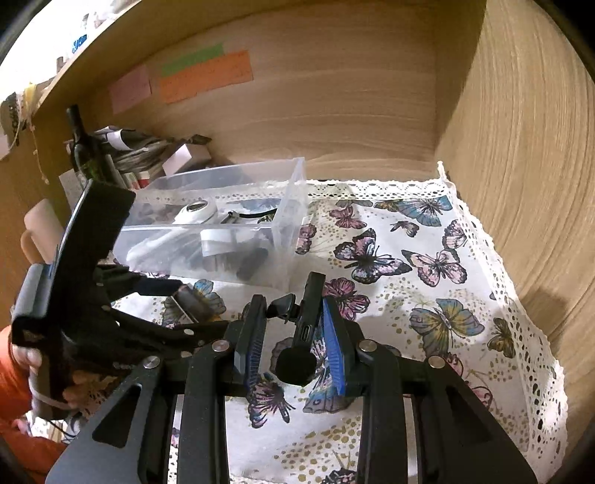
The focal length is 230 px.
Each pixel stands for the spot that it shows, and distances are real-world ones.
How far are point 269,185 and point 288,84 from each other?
18.1 centimetres

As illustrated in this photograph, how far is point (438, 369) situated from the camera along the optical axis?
6.1cm

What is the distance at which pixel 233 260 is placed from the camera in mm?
204

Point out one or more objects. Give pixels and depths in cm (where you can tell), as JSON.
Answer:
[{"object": "bin", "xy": [231, 227], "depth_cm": 17.8}, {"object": "round knob", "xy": [296, 366], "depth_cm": 10.3}, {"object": "dark bottle", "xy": [84, 149]}]

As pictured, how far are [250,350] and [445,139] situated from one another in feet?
1.24

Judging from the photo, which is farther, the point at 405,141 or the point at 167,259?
the point at 405,141

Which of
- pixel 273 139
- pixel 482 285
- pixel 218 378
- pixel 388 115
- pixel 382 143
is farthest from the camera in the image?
pixel 273 139

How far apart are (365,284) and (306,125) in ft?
0.96

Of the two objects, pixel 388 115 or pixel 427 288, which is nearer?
pixel 427 288

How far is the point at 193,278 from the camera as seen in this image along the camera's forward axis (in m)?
0.24

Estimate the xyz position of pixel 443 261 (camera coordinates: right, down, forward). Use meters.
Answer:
(0.165, 0.015, 0.210)

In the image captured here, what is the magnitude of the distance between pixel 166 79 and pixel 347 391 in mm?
543

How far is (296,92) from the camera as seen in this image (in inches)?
12.79

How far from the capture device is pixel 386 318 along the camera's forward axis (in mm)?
168

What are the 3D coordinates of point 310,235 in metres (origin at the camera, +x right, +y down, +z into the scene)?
(0.023, -0.014, 0.274)

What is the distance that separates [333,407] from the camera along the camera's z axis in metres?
0.12

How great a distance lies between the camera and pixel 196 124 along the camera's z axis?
0.39 m

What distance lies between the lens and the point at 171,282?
214 millimetres
